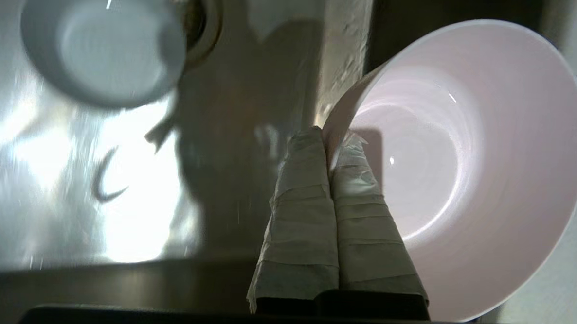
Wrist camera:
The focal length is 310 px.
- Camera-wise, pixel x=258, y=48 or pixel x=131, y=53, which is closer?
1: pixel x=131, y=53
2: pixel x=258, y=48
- 1
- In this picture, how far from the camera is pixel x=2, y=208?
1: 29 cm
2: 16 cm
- 1
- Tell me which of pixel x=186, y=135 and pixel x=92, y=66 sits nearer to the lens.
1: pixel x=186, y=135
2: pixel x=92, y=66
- 2
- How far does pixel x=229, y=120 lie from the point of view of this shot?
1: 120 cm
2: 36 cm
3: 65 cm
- 2
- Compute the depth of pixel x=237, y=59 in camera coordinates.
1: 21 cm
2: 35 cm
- 2
